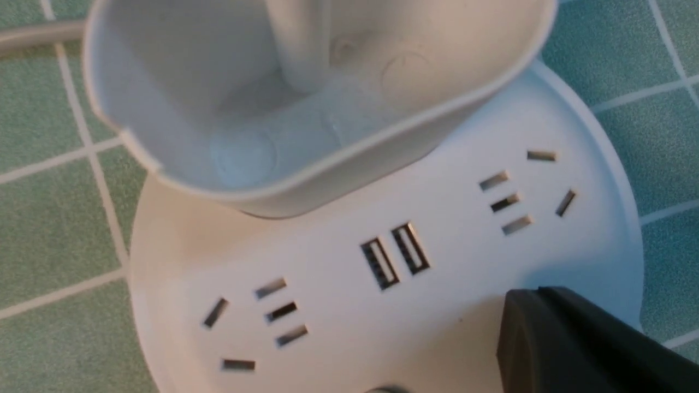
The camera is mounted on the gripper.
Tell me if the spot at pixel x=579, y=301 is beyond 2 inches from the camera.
yes

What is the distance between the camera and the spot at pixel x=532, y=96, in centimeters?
approximately 11.8 centimeters

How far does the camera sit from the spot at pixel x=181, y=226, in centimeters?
approximately 11.3 centimeters

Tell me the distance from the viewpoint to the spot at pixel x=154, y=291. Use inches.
approximately 4.4 inches

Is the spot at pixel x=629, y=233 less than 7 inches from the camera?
yes

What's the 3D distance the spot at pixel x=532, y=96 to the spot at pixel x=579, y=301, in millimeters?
approximately 48 millimeters

